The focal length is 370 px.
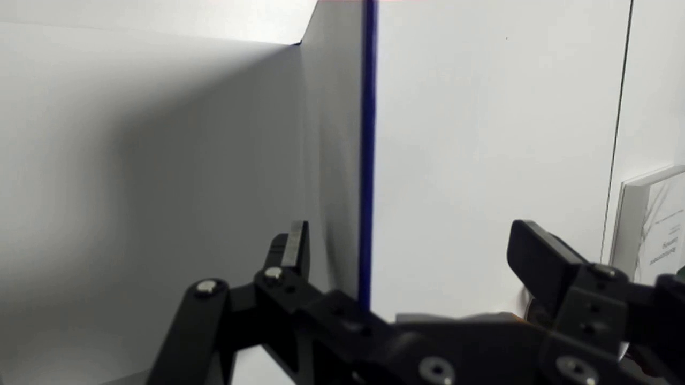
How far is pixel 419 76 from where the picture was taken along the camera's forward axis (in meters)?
0.36

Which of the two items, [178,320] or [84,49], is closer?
[178,320]

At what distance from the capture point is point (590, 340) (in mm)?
81

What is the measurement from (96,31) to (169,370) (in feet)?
0.79

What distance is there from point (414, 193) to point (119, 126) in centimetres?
27.2

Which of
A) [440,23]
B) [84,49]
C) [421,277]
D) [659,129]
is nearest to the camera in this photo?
[84,49]

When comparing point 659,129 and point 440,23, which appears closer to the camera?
point 440,23

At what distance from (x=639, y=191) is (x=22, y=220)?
780mm

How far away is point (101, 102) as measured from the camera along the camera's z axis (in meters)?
0.24

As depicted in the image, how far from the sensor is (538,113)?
0.46 metres

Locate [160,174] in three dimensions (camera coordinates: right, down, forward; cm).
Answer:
(-12.9, -1.3, 26.8)

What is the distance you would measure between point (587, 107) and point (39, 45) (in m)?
0.60

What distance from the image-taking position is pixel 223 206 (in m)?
0.29

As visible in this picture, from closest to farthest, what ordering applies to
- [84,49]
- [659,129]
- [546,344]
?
[546,344]
[84,49]
[659,129]

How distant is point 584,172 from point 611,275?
0.51 m

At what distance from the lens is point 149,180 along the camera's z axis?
265 mm

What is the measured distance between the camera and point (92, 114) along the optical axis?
0.792 ft

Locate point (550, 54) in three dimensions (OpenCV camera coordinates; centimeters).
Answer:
(26.2, -16.9, 44.9)

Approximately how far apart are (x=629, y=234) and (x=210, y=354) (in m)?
0.75

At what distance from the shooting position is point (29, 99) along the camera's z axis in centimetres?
22.6

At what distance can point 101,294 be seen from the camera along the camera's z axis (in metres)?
0.27

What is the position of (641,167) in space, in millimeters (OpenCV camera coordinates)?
(514, -42, 618)

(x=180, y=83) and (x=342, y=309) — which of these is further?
(x=180, y=83)
